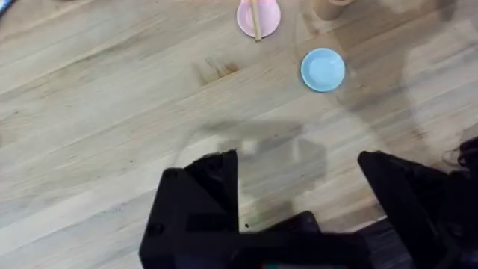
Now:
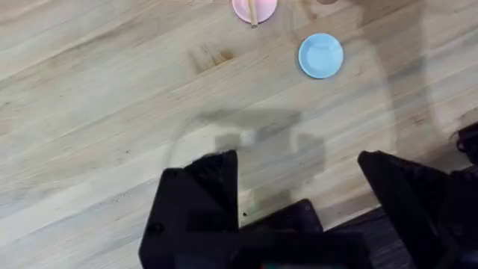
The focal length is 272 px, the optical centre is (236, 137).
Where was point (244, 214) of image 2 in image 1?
[246, 225]
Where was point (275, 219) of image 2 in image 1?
[277, 231]
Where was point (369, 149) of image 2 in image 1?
hidden
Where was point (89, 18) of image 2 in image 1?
[98, 31]
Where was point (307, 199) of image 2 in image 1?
[309, 211]
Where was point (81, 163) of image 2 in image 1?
[85, 172]
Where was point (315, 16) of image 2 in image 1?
[317, 31]
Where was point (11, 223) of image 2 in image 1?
[15, 231]
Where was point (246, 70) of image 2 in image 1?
[249, 83]
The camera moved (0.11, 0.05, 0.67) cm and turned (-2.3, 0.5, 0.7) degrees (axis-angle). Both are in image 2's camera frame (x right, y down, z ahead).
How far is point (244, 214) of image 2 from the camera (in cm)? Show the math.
In image 1: (246, 225)
Lens distortion: small
Corrected for the turn = (246, 225) rotated by (2.3, -0.5, -0.7) degrees = (245, 213)
Disparity in x = 245 - 244 = 1 px, too small to triangulate
Depth ≈ 50.2 cm
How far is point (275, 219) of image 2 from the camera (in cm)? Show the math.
In image 1: (277, 231)
Lens distortion: small
Corrected for the turn = (277, 231) rotated by (2.3, -0.5, -0.7) degrees = (275, 218)
Disparity in y = 218 - 219 = -1 px, too small to triangulate
Depth ≈ 49.6 cm
